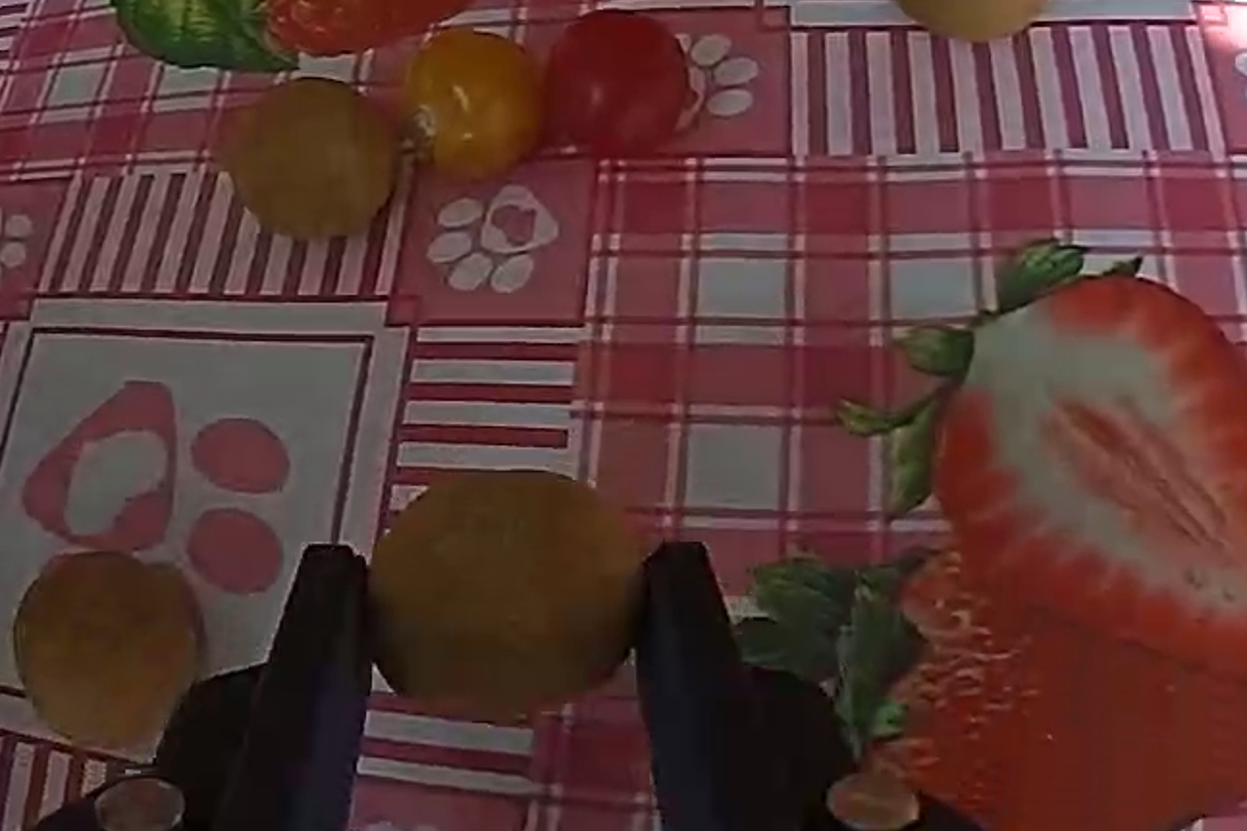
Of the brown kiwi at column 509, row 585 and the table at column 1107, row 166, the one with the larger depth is the table.
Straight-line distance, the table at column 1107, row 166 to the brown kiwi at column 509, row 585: 11.0 cm.
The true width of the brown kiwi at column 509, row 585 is 2.5 cm.
